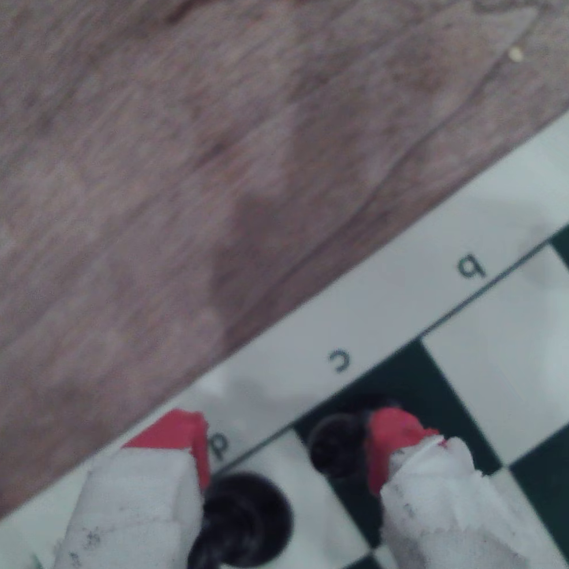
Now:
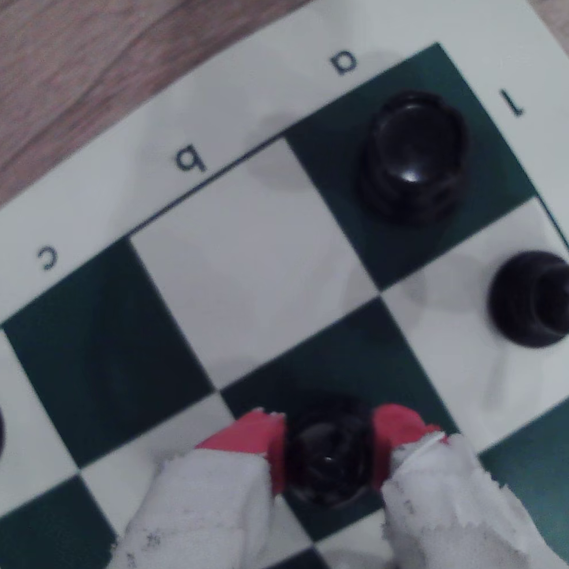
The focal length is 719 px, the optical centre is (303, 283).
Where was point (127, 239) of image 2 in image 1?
[419, 340]
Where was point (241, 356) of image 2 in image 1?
[526, 435]
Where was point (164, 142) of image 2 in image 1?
[446, 252]
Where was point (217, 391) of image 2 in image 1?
[505, 467]
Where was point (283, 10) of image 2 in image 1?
[531, 130]
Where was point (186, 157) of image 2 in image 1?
[467, 265]
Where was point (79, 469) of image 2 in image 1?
[372, 549]
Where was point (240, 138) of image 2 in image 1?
[512, 247]
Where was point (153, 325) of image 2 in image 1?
[446, 414]
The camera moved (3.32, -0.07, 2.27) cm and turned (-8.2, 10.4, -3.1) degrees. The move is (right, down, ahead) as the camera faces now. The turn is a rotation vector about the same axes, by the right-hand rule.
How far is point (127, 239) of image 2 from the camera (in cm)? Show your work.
In image 1: (419, 340)
Lens distortion: small
With the camera's turn undone = (419, 340) rotated by (8.2, -10.4, 3.1) degrees = (287, 239)
Shift in x = 287 - 127 = 160 px
Pixels from centre = 287 - 303 = -16 px
Depth = (focal length * move right - pixels from centre * move ahead) / shift = (719 * 3.32 - (-16) * 2.27) / 160 = (2387.08 - (-36.32)) / 160 = 2423.4 / 160 = 15.1 cm
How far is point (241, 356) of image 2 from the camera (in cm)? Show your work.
In image 1: (526, 435)
Lens distortion: too large to triangulate
Estimated depth ~ 14.3 cm
